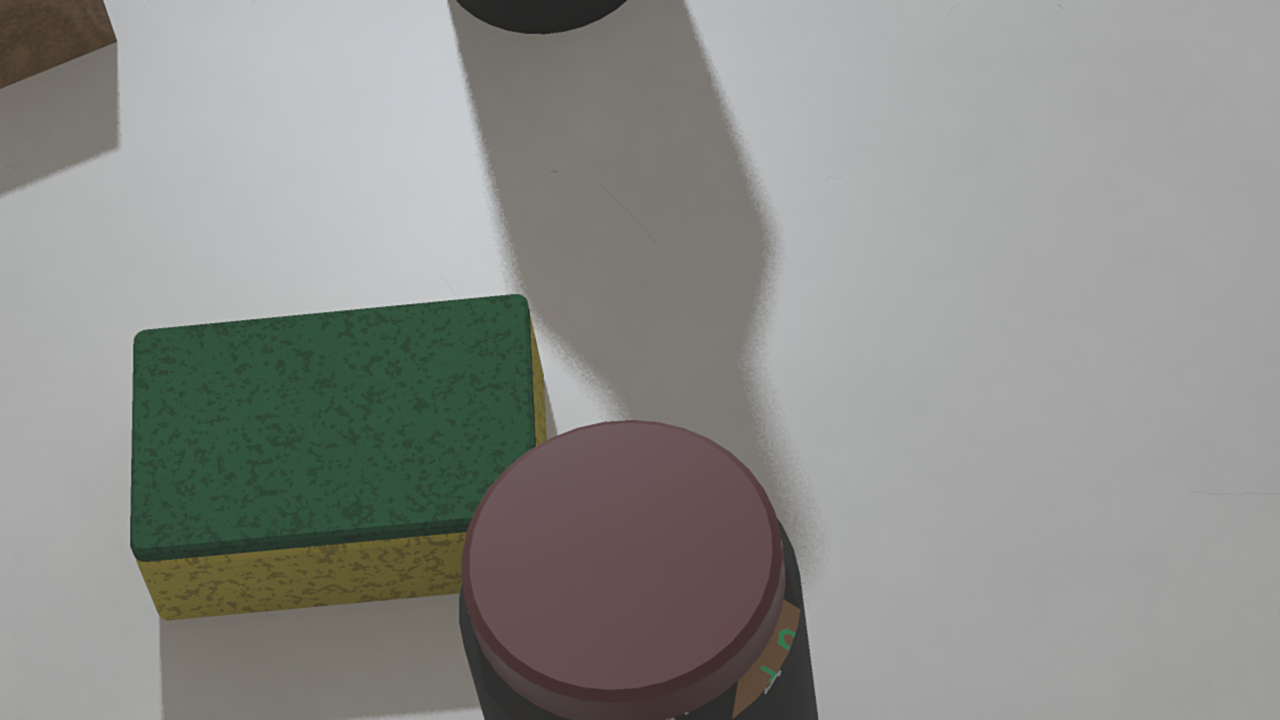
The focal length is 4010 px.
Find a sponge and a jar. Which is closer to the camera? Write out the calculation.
Sponge: pixel (324, 451), depth ≈ 97.4 cm
Jar: pixel (633, 585), depth ≈ 84.6 cm
Compare the depths: 84.6 < 97.4
Answer: jar
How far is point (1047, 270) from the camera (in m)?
1.025
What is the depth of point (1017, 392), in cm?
100.7
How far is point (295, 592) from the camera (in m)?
0.984
